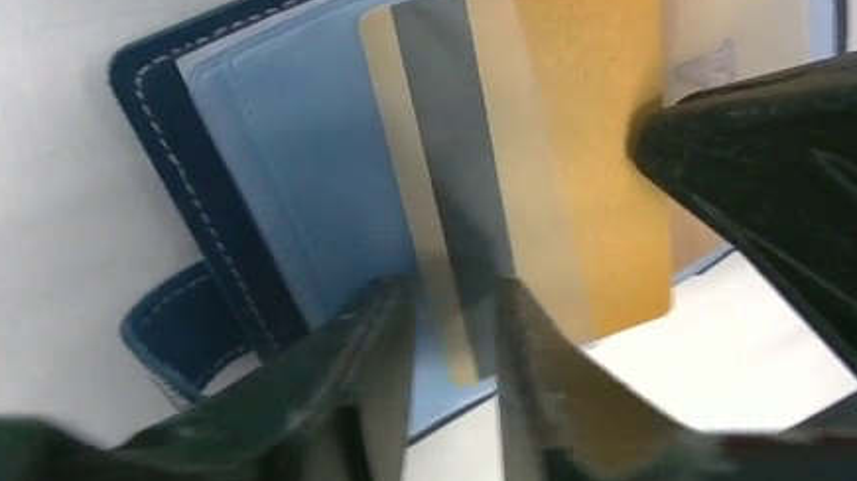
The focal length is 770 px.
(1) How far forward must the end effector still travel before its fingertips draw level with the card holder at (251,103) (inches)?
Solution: 0.3 inches.
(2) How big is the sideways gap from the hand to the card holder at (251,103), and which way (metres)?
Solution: Left 0.031 metres.
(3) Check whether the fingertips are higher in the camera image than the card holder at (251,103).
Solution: No.
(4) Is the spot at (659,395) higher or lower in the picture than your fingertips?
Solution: Lower.
